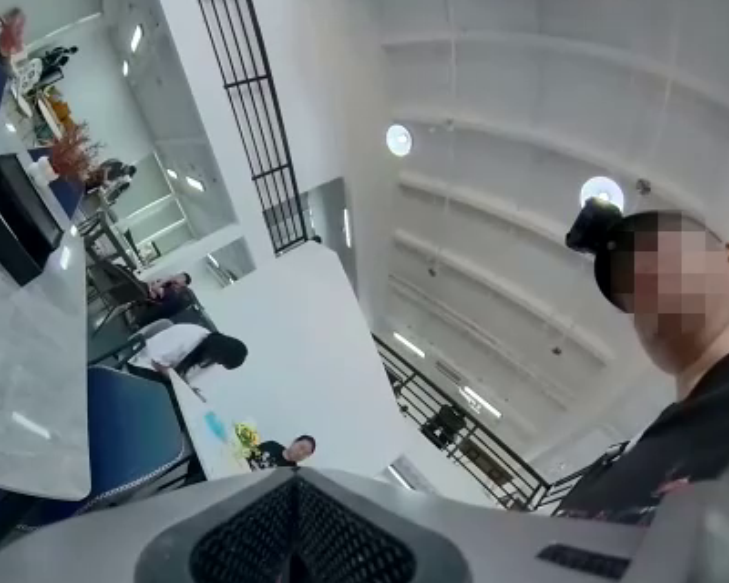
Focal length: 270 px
Tell me: pixel x=465, y=456 or pixel x=514, y=328, which is nearer the camera?
In this photo, of pixel x=465, y=456 and pixel x=514, y=328, the one closer to the camera is pixel x=465, y=456.
Which of the two, pixel x=392, y=319 or pixel x=174, y=290, is further from the camera?
Of pixel x=392, y=319 and pixel x=174, y=290, the camera is farther from pixel x=392, y=319.
Tell me the distance from the camera to pixel x=124, y=234.
Measured from the camera, pixel x=124, y=234 is 4.28 meters away.
From where the camera sits, does pixel x=349, y=301 lie nearer than pixel x=427, y=483? Return a boolean.
False
